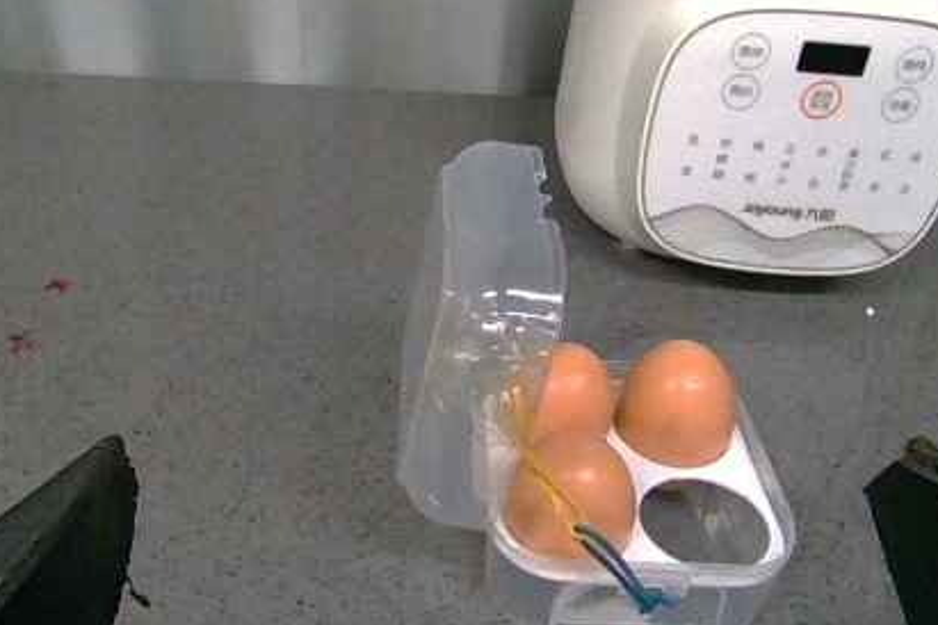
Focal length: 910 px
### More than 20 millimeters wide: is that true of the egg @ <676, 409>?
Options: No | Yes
Yes

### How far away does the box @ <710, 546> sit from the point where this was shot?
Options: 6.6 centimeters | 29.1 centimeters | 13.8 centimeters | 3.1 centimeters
29.1 centimeters

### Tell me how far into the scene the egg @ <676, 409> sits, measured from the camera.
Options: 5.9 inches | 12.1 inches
12.1 inches

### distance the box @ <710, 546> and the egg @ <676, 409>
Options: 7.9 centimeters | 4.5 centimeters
4.5 centimeters

